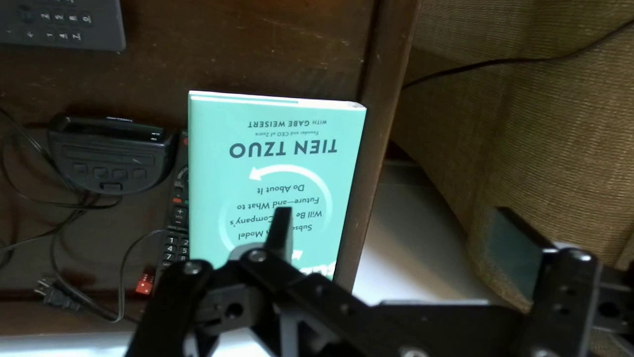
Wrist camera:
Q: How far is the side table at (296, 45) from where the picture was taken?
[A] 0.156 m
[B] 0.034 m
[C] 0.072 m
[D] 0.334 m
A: D
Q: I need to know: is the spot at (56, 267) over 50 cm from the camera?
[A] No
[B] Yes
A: A
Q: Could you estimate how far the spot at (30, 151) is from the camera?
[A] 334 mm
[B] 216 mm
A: A
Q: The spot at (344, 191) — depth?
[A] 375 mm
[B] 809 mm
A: A
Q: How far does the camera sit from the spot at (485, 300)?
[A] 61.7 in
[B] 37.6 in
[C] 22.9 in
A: C
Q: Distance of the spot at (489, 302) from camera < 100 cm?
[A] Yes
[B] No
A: A
